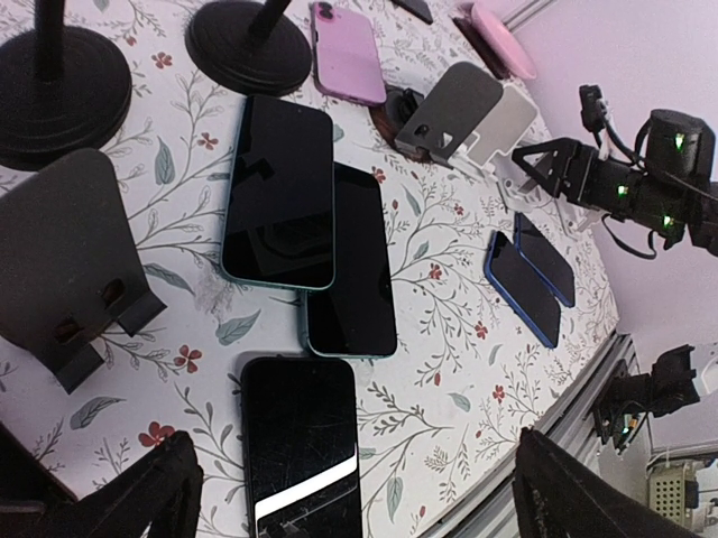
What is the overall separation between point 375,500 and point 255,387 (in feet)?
0.378

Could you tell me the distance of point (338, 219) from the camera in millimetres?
266

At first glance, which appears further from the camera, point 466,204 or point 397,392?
point 466,204

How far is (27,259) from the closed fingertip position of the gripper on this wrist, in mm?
125

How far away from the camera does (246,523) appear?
0.171 m

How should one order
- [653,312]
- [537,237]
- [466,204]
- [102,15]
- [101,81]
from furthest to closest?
1. [653,312]
2. [537,237]
3. [466,204]
4. [102,15]
5. [101,81]

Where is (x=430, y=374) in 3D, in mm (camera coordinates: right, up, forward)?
(57, -86, 282)

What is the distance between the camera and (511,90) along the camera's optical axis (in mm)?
337

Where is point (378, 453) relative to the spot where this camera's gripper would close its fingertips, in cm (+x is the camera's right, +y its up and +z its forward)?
(1.5, -7.5, 14.1)

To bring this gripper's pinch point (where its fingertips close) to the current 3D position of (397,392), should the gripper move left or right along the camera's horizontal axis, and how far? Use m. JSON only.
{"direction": "right", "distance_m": 0.029}

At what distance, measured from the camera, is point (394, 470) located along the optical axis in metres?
0.236

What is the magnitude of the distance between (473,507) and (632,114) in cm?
73.6

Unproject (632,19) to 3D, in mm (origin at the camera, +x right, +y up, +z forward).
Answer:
(558, 493, 521)

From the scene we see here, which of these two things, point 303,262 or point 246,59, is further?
point 246,59

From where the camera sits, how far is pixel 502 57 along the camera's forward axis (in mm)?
614

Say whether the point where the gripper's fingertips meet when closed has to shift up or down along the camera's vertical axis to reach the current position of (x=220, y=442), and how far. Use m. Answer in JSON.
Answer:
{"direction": "down", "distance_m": 0.044}

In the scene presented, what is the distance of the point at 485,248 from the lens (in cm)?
38.2

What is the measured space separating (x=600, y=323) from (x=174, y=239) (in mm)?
622

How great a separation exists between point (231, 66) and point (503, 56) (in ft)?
1.876

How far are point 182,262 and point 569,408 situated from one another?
45.6cm

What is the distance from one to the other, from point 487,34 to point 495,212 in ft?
1.370

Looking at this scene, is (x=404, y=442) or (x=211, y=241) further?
(x=404, y=442)

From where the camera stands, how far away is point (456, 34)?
22.31 inches

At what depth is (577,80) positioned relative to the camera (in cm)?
65.1

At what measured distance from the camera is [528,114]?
360 millimetres

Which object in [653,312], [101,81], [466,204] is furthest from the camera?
[653,312]

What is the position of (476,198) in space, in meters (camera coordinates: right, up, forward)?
(0.133, 0.071, 0.403)
